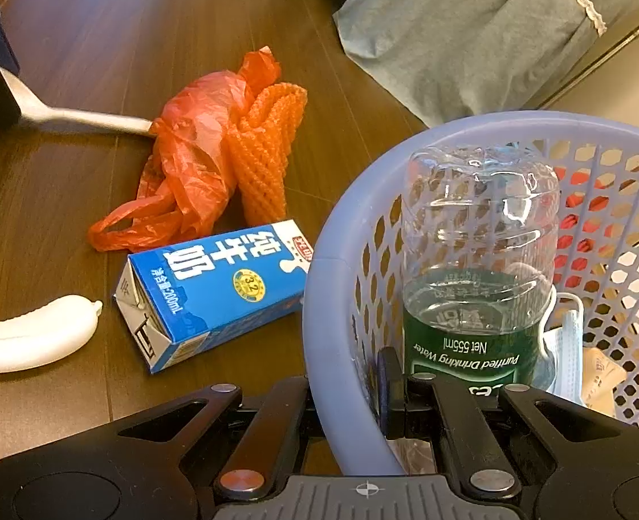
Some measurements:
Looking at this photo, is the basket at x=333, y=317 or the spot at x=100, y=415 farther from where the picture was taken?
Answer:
the spot at x=100, y=415
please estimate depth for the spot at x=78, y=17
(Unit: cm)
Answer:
27.5 centimeters
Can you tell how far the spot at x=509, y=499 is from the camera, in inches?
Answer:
1.8 inches
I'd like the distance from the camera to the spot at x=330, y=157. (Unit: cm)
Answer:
41.4 centimeters
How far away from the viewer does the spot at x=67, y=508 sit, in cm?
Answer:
4.1 centimeters
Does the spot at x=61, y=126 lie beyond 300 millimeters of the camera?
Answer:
nope
